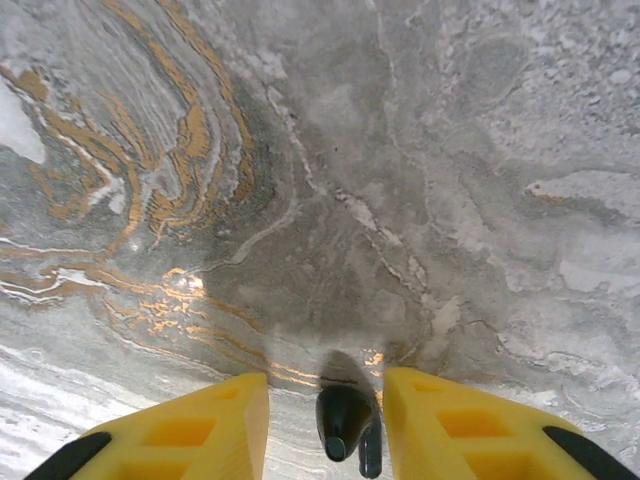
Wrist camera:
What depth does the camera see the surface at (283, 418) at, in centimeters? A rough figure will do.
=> 10
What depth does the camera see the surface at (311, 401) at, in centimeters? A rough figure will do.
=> 10
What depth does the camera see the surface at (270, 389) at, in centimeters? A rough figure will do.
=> 10
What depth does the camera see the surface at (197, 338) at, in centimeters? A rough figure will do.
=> 9
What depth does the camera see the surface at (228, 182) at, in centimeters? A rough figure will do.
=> 8
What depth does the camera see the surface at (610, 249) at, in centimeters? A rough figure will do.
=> 8
